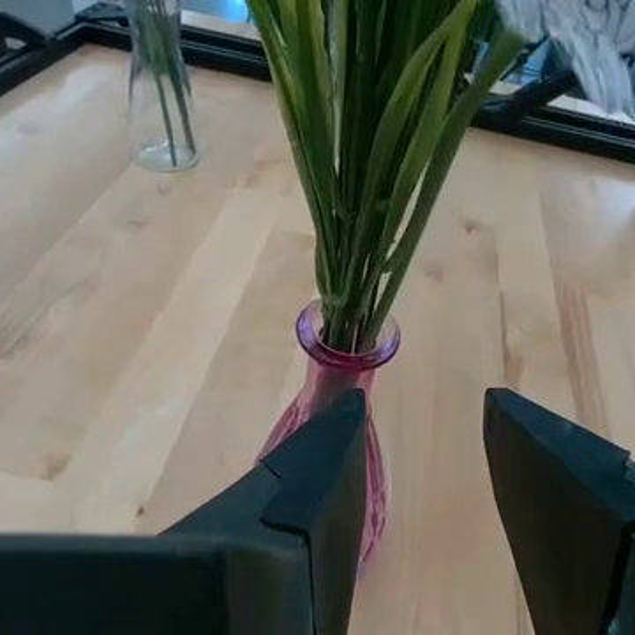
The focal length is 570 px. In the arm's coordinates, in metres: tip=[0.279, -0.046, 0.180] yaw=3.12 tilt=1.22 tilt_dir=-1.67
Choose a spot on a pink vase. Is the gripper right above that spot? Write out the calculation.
Pink vase: pixel (341, 371)
Going straight down, the gripper lands: below the picture
Offset right in the picture ≈ -0.009 m
Offset up in the picture ≈ 0.068 m
Picture right, in the arm's axes = (cos(yaw), sin(yaw)) = (cos(3.12), sin(3.12)) = (-1.000, 0.022)
Picture up, in the arm's axes = (-sin(yaw), cos(yaw)) = (-0.022, -1.000)
Move = offset right * picture right + offset up * picture up = -0.009 * (-1.000, 0.022) + 0.068 * (-0.022, -1.000) = (0.008, -0.068) m
Target = tip + move = (0.279, -0.046) + (0.008, -0.068) = (0.287, -0.114) m
Distance to move = sqrt(0.008^2 + (-0.068)^2) = 0.068 m
Lined up (within 0.02 m)? 0.068 >= 0.02, so no
